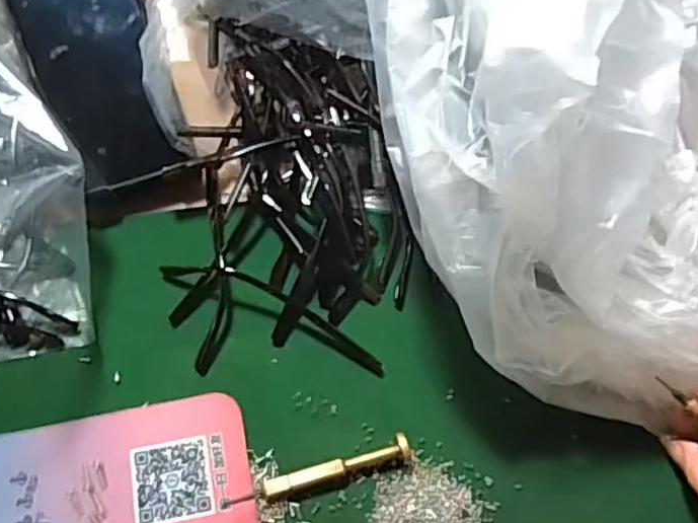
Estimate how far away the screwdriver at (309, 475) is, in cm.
33.2
